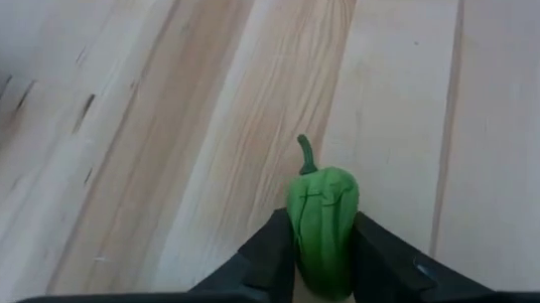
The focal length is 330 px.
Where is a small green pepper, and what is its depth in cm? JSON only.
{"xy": [322, 234], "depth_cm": 9.3}
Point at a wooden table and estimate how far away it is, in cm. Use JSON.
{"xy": [166, 138], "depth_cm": 12.3}
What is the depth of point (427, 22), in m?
0.14
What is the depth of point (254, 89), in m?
0.13
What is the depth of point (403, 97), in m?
0.13
